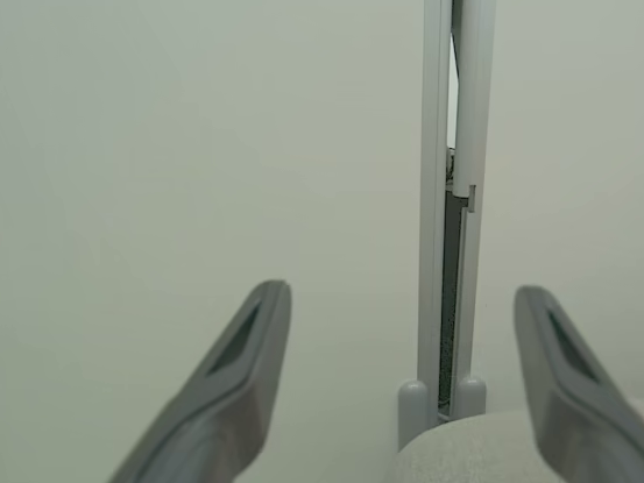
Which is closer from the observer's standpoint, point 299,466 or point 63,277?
point 63,277

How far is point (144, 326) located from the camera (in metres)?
0.705

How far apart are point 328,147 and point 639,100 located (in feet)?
1.254

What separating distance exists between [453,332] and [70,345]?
0.466m

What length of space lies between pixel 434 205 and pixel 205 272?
283 millimetres

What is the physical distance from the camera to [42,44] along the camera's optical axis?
0.621 meters

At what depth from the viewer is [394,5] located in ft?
2.039

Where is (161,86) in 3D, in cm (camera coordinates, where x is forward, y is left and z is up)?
(63.6, 16.7, 16.2)

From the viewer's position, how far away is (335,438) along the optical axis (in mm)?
764

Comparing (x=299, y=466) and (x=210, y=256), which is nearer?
(x=210, y=256)

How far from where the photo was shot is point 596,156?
2.203ft

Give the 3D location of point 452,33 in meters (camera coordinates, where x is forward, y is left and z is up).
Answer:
(0.652, -0.149, 0.240)

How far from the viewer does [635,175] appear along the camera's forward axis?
67.9 cm

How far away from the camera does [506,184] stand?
0.679 meters

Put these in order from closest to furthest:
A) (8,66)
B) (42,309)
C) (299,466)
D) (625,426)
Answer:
1. (625,426)
2. (8,66)
3. (42,309)
4. (299,466)

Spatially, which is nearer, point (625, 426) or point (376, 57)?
point (625, 426)

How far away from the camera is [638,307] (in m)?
0.731

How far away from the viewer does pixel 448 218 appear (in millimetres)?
699

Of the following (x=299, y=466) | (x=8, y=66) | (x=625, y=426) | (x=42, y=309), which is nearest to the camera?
(x=625, y=426)

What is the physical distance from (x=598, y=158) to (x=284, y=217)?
390 millimetres

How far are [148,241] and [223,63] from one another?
214 mm

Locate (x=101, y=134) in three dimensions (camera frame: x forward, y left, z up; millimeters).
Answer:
(646, 230, 112)

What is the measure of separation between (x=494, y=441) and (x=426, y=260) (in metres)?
0.303
